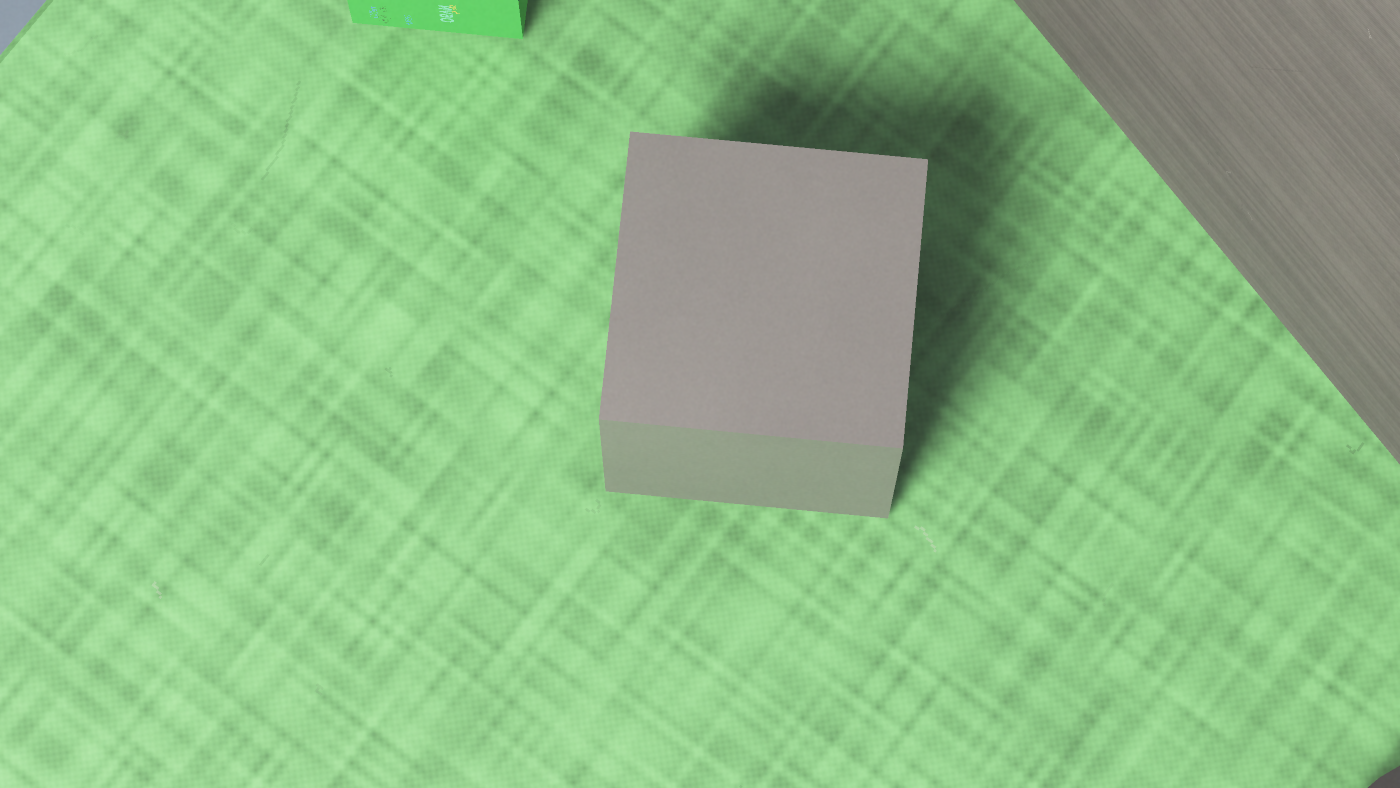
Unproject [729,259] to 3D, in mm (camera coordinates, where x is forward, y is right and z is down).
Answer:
(752, 6, -26)

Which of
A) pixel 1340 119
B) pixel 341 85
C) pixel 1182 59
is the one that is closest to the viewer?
pixel 1340 119

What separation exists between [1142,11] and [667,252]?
0.106m

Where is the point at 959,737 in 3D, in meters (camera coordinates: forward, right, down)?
(0.787, 0.053, 0.070)

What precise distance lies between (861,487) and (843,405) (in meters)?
0.036

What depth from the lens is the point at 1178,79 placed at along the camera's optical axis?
0.769 metres

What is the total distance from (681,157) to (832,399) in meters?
0.057

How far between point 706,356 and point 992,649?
0.095 m

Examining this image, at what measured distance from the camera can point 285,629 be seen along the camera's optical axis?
792mm

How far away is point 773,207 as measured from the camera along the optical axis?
29.70 inches

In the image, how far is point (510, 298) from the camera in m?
0.811

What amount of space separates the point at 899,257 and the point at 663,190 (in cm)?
4.8

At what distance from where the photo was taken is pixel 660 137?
75.8 cm

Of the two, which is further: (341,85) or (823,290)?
(341,85)

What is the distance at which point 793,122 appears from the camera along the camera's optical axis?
0.821 meters

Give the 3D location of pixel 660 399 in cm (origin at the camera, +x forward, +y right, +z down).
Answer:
(74.4, -0.8, 0.1)

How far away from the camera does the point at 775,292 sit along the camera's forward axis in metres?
0.750

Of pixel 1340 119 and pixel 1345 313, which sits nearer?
pixel 1340 119

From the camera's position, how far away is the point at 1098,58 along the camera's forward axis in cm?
80.4

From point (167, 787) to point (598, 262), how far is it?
0.464 ft

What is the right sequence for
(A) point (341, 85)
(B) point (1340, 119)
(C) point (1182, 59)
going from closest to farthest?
(B) point (1340, 119) < (C) point (1182, 59) < (A) point (341, 85)

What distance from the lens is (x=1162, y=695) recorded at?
2.589 ft
